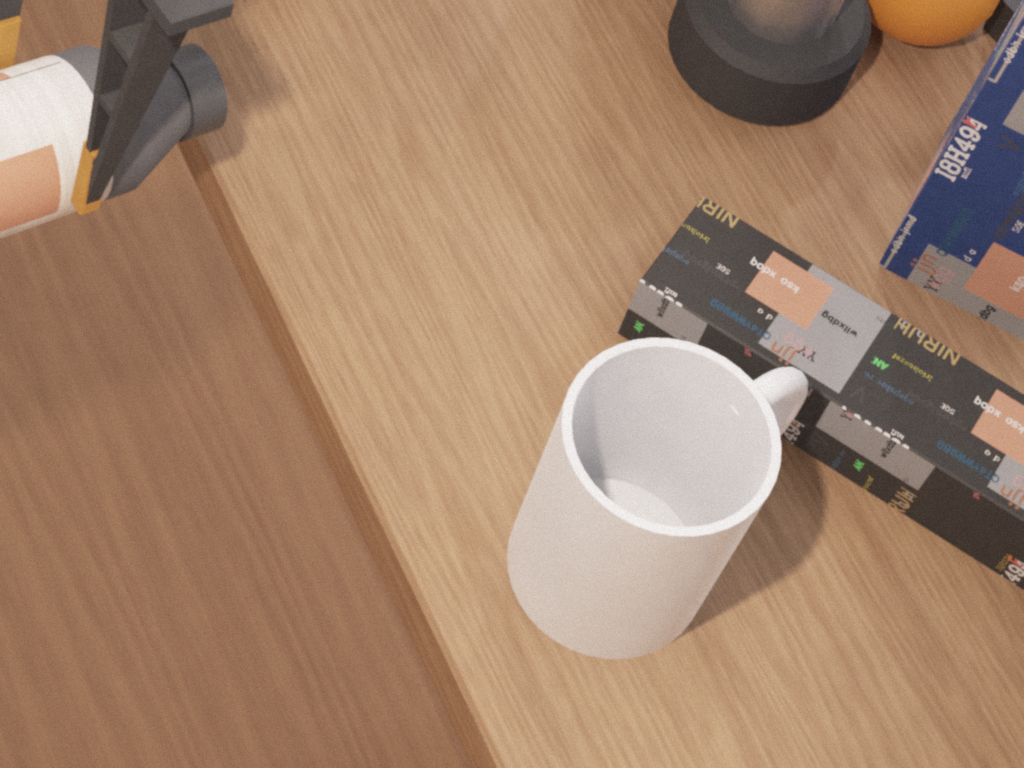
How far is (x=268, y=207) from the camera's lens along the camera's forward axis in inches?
32.36

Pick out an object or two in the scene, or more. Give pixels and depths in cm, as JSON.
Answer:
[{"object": "mug", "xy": [659, 467], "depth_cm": 77.1}]

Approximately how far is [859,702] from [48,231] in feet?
3.396

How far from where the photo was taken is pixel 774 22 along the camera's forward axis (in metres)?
0.851

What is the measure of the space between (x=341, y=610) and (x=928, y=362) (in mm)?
820

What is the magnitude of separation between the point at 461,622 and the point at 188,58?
20.8 cm

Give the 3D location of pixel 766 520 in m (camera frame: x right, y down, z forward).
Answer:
(0.091, 0.049, 0.794)

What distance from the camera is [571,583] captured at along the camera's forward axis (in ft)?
2.364

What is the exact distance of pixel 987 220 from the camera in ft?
2.662

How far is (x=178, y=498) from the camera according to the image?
5.155 ft

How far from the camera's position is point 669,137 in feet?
2.861

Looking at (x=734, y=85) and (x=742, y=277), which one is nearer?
(x=742, y=277)

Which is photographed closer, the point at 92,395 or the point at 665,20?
the point at 665,20

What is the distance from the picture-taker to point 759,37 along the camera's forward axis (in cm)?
86.0

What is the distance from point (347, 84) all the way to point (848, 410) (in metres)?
0.233

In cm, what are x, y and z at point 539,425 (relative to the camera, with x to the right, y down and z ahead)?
(1.0, 1.5, 79.6)

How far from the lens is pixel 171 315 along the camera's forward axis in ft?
5.395
